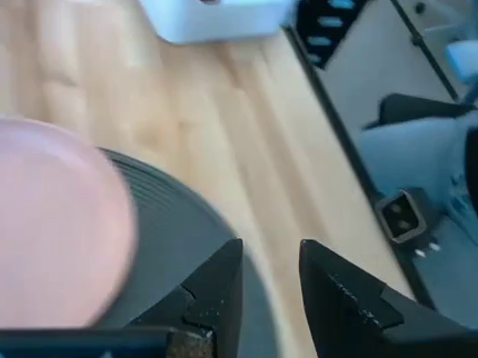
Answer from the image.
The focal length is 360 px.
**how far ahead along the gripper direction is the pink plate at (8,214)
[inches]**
About 6.3 in.

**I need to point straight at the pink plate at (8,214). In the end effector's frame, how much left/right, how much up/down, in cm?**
19.3 cm to the left; 5.7 cm down.

